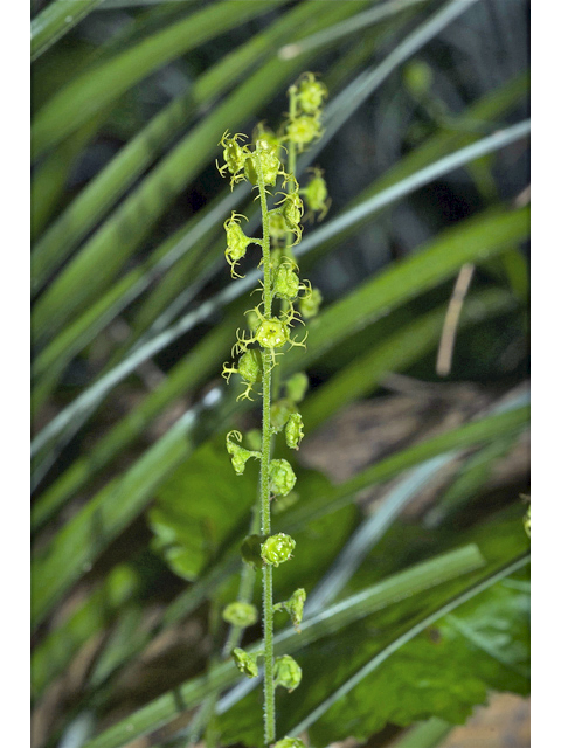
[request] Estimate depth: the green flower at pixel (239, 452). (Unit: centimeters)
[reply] Its depth is about 11.0 cm.
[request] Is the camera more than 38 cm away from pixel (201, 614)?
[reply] no
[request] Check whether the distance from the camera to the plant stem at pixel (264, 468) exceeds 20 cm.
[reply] no
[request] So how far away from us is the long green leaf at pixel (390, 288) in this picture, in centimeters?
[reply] 15.1 cm.
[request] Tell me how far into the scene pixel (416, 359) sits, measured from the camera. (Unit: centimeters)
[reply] I'd say 17.1 cm.
